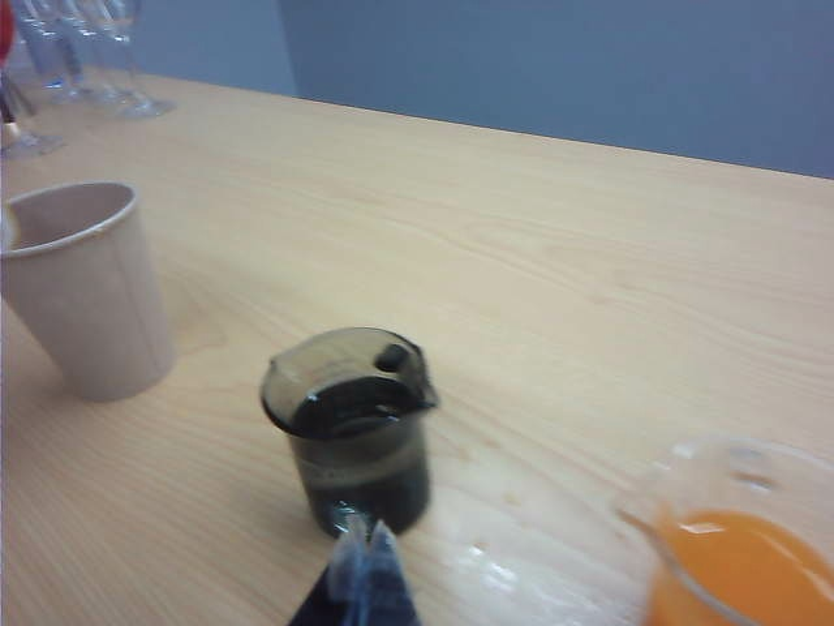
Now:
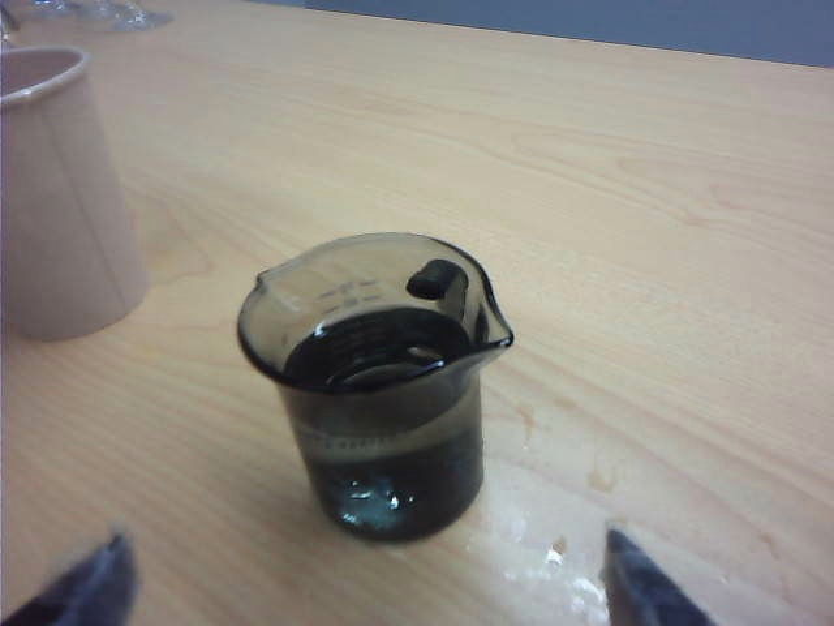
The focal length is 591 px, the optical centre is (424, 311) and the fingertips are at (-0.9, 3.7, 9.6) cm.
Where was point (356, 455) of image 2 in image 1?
[341, 483]
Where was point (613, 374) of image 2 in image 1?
[528, 422]
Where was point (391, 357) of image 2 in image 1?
[364, 412]
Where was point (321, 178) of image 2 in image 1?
[310, 261]
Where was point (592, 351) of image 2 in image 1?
[515, 405]
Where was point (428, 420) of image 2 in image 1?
[387, 457]
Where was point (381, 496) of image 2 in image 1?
[359, 511]
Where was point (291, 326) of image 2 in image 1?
[294, 393]
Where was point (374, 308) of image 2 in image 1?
[351, 378]
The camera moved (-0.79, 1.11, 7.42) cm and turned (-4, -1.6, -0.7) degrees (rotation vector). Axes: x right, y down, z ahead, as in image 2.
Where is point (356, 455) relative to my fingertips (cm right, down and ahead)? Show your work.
In image 1: (341, 483)
Lens distortion: small, but the point shifts too little to triangulate reliably
Depth ≈ 13.2 cm
Right of the camera = (x - centre x) × depth / focal length = (356 - 424) × 13.2 / 591 = -1.5 cm
Down from the camera = (y - centre y) × depth / focal length = (455 - 311) × 13.2 / 591 = 3.2 cm
Offset = (right, down, depth) - fingertips = (-1.5, 3.2, 13.2) - (-0.9, 3.7, 9.6) = (-0.6, -0.5, 3.6) cm
Would closing now pinch that exact spot? no
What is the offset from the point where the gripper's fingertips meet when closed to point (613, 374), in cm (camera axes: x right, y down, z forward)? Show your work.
In image 1: (528, 422)
Lens distortion: small
Corrected for the turn = (528, 422) rotated by (4, 1.6, 0.7) degrees = (543, 382)
Shift in x = 543 - 613 = -70 px
Pixels from centre = 543 - 424 = 119 px
Depth = (focal length × move right - pixels from centre × move ahead) / shift = (591 × (-0.79) - 119 × 7.42) / (-70) = (-466.89 - 882.98) / (-70) = -1349.87 / (-70) = 19.3 cm
Right of the camera = (x - centre x) × depth / focal length = (613 - 424) × 19.3 / 591 = 6.2 cm
Down from the camera = (y - centre y) × depth / focal length = (374 - 311) × 19.3 / 591 = 2.1 cm
Offset = (right, down, depth) - fingertips = (6.2, 2.1, 19.3) - (-0.9, 3.7, 9.6) = (7.1, -1.6, 9.7) cm
Would closing now pinch that exact spot? no
